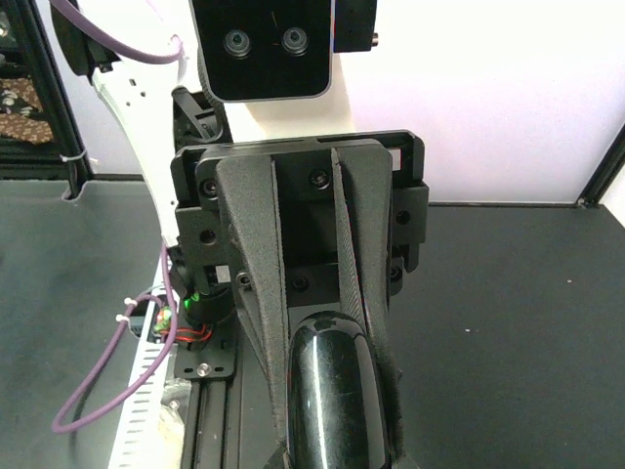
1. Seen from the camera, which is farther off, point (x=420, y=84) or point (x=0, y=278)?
point (x=420, y=84)
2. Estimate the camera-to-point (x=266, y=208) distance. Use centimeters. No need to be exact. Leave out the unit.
14
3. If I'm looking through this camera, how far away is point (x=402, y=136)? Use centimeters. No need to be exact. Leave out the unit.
17
